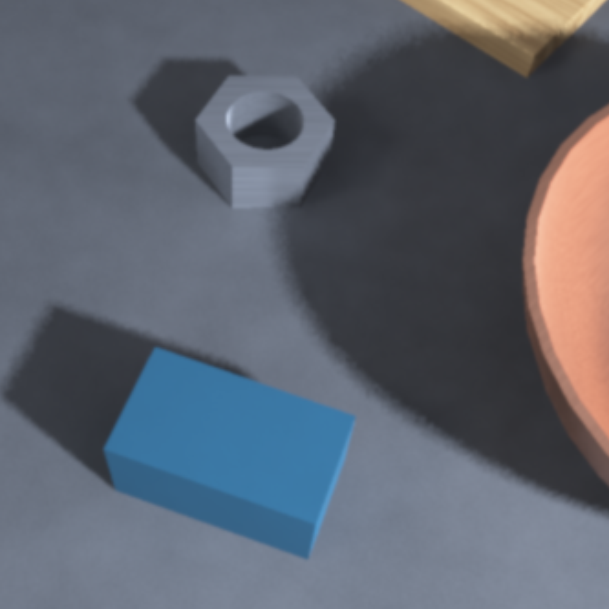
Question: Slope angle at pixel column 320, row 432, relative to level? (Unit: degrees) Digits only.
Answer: 0

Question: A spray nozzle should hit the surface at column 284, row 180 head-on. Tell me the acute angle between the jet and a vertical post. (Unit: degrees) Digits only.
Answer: 90

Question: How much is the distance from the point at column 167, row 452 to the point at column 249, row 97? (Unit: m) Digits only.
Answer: 0.133

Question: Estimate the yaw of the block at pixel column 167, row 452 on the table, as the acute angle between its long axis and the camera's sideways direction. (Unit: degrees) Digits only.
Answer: 19

